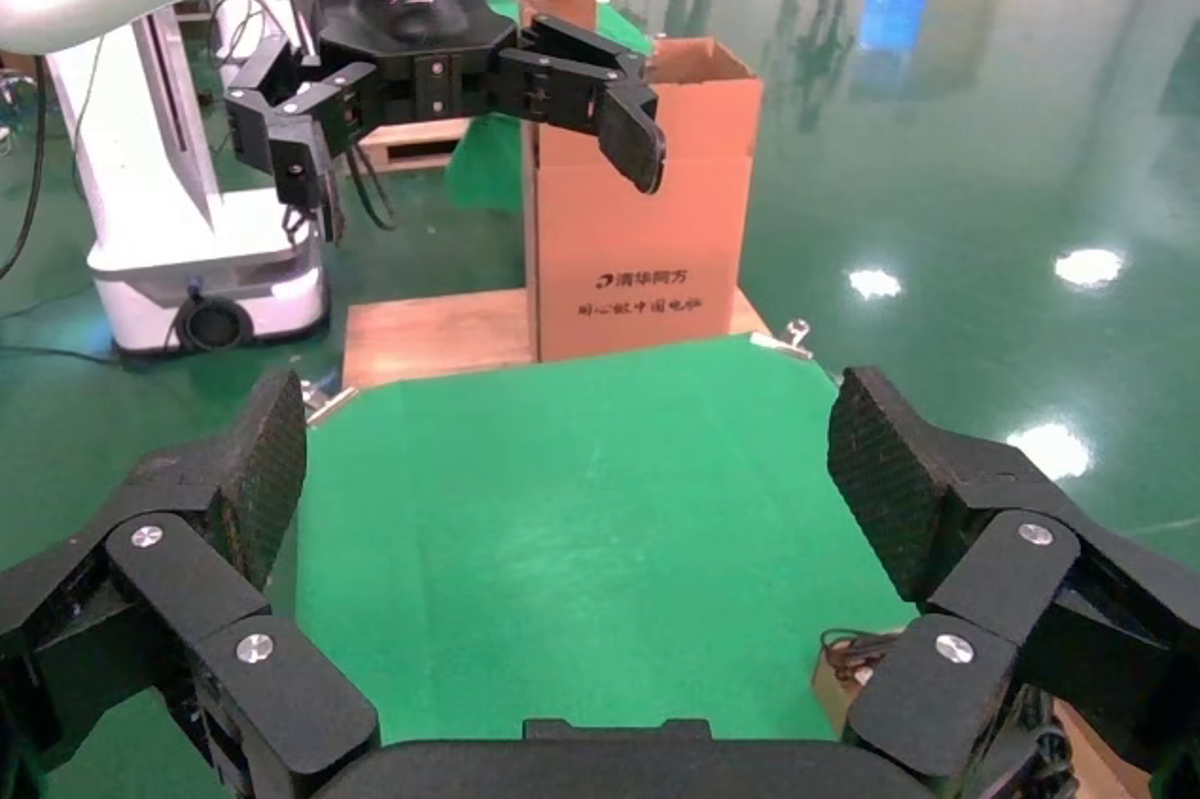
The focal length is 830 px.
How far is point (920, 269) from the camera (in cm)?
222.1
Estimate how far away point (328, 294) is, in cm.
229.4
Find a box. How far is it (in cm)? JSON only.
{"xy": [635, 254], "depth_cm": 149.6}
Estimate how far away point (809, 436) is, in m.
0.858
